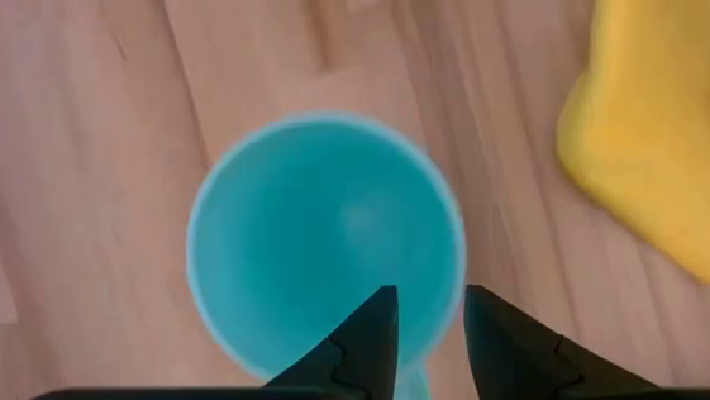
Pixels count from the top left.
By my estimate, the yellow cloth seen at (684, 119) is 18.3 cm from the camera.
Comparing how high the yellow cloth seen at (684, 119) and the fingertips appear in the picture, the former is higher.
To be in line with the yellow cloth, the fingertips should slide 11.7 cm right.
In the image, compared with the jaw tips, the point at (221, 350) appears lower.
